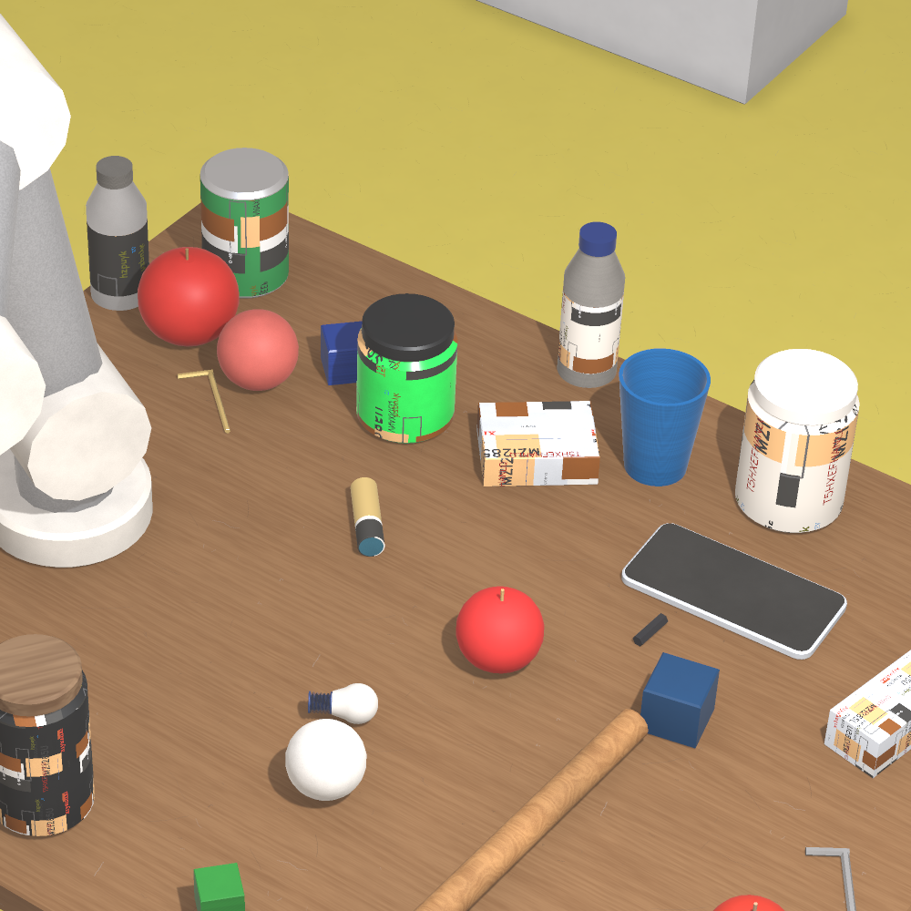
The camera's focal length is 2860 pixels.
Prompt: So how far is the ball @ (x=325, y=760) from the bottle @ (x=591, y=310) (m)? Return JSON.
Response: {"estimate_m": 0.52}

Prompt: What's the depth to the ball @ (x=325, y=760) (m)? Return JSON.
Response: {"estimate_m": 1.97}

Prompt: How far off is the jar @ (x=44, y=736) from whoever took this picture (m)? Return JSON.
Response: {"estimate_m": 1.90}

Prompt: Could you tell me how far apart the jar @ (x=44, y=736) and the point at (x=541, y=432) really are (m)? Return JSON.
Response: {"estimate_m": 0.55}

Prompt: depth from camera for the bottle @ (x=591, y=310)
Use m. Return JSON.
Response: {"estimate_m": 2.32}

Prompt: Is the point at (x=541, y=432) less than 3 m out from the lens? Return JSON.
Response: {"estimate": true}

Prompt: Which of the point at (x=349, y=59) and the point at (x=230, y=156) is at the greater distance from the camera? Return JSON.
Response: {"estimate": "point at (x=349, y=59)"}

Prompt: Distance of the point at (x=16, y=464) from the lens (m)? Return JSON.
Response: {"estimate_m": 2.17}

